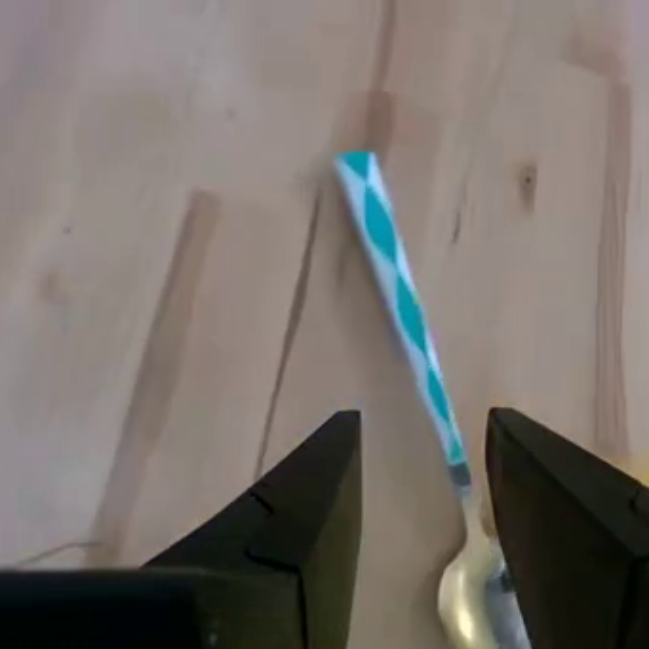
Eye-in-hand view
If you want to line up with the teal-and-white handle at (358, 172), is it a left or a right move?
Pretty sure it's left.
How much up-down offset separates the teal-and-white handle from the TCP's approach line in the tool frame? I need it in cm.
Just 3.3 cm up.
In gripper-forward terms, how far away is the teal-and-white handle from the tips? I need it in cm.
14.1 cm along the approach axis.
